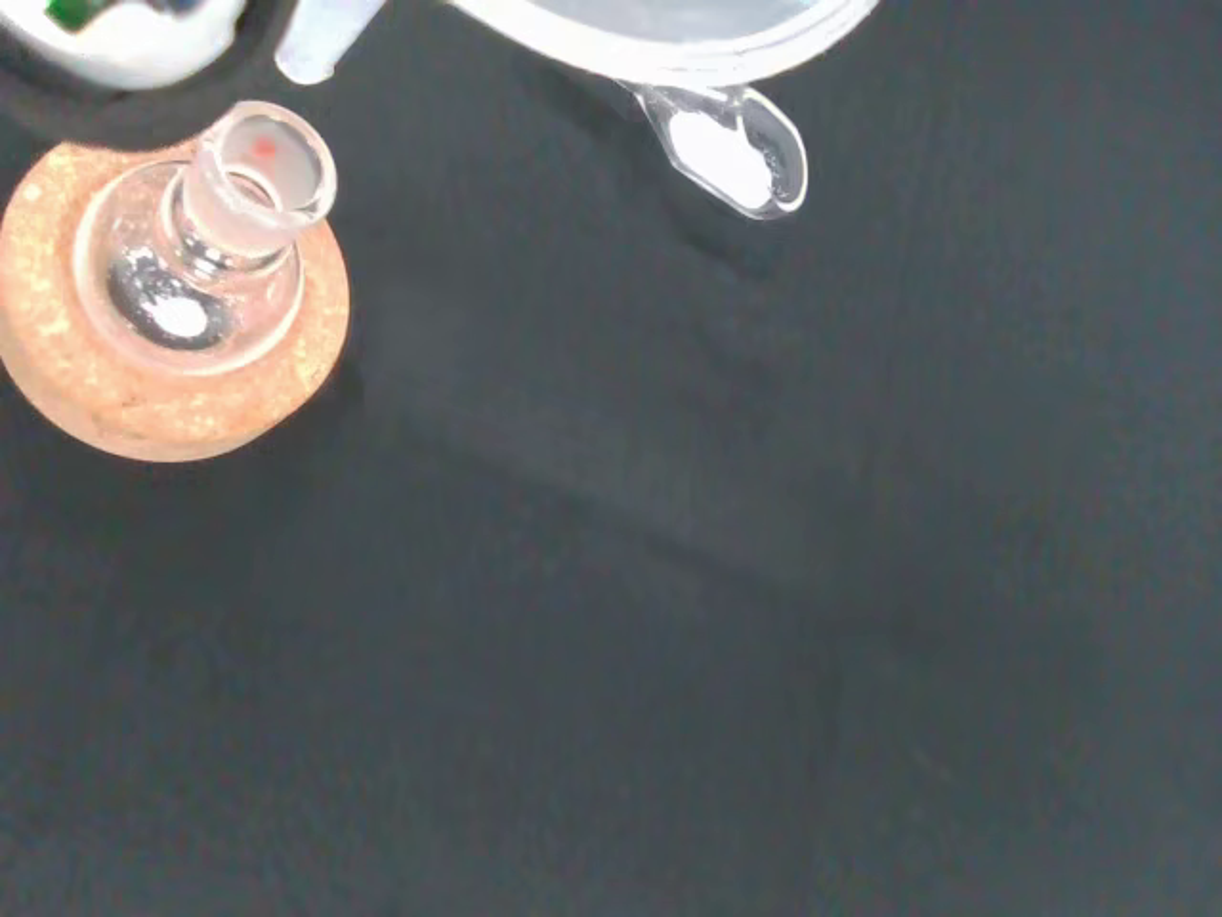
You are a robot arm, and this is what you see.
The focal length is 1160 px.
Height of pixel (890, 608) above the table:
0.0 centimetres
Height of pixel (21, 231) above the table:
2.9 centimetres
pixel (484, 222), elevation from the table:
0.0 centimetres
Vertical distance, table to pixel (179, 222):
6.4 centimetres
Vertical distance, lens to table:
30.2 centimetres
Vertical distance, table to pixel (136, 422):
2.8 centimetres
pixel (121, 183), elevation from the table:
4.0 centimetres
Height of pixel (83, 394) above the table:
2.8 centimetres
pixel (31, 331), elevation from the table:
2.8 centimetres
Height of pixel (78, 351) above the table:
3.0 centimetres
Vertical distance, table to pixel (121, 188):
4.0 centimetres
